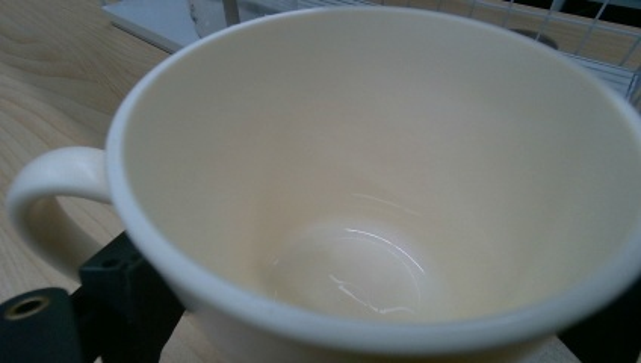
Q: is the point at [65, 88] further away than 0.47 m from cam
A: no
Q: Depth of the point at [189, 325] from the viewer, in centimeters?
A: 11.0 cm
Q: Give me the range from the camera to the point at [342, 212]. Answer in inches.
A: 5.3 in
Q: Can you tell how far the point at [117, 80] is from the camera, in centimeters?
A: 23.6 cm
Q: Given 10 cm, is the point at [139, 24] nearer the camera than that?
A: no
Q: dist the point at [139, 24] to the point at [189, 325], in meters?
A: 0.265 m
